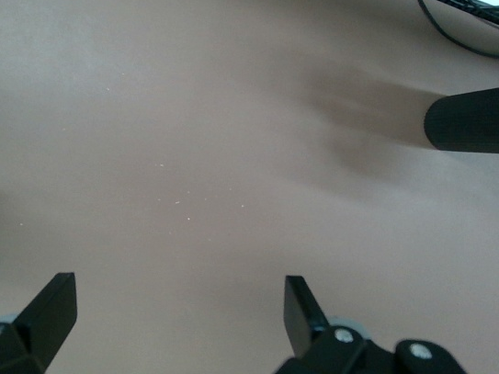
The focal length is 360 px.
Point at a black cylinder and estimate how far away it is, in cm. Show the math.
Position in the image: (460, 123)
Edges: (461, 95), (461, 151)
Apparent size = 151 - 95 = 56 px
Physical size ~ 8.7 cm
Distance = focal length * physical size / apparent size = 360 * 8.7 / 56 = 55.9 cm
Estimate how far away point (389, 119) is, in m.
0.61
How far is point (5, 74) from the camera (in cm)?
56.4
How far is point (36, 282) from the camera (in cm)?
58.4
